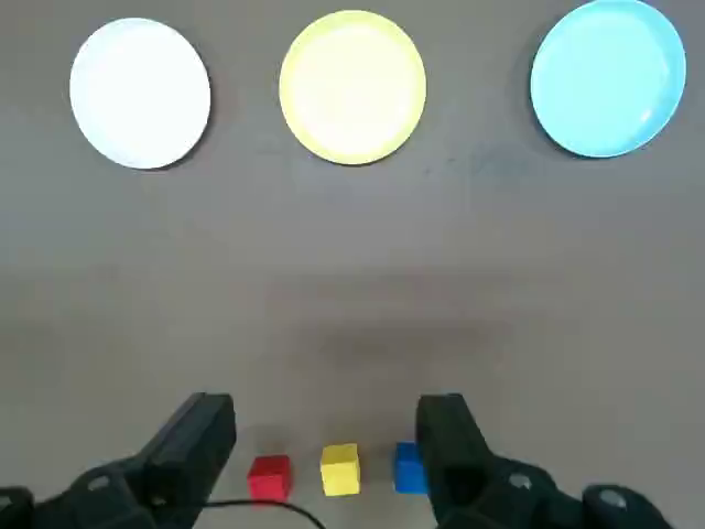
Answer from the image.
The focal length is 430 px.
Q: What's the camera's distance to the point at (234, 345)?
1) 61.1 cm
2) 92.3 cm
3) 139.4 cm
4) 40.4 cm
A: 1) 61.1 cm
Q: What is the direct line distance between the point at (234, 345) and the point at (365, 489)?
1) 29.5 cm
2) 61.4 cm
A: 1) 29.5 cm
Q: So how far away from us is the point at (365, 489) in this picture?
1) 33.8 cm
2) 121.7 cm
3) 64.1 cm
A: 3) 64.1 cm
